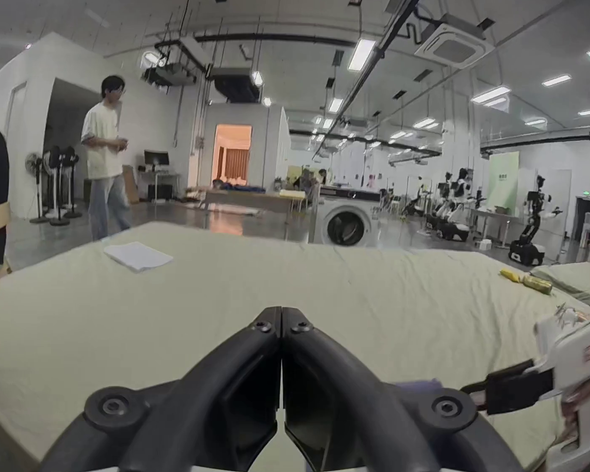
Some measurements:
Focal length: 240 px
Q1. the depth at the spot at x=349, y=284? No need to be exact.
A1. 0.74 m

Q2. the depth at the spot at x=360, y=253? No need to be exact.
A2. 1.10 m

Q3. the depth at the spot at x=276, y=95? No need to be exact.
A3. 8.40 m

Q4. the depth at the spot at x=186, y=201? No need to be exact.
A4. 6.03 m

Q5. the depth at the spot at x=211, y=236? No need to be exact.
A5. 1.08 m

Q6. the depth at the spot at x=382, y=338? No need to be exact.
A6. 0.48 m

